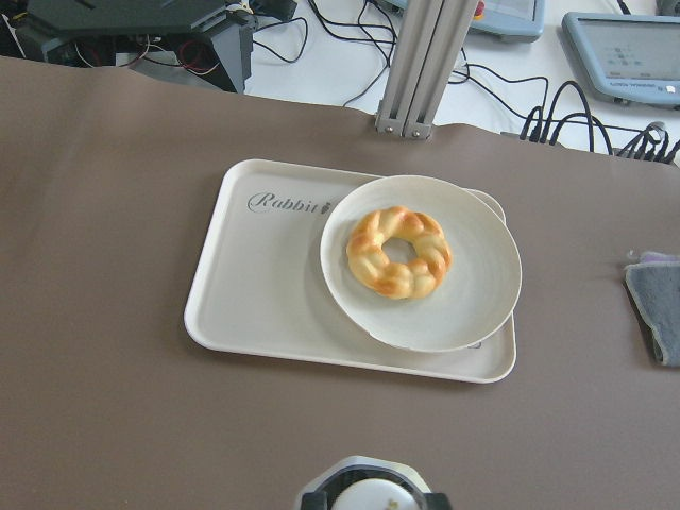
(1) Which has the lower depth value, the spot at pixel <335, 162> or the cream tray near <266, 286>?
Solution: cream tray near <266, 286>
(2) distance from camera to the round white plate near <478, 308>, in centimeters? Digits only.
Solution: 45.5
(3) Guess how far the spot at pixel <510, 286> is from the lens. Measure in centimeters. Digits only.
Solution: 46.8
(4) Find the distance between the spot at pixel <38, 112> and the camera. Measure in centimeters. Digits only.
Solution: 54.5
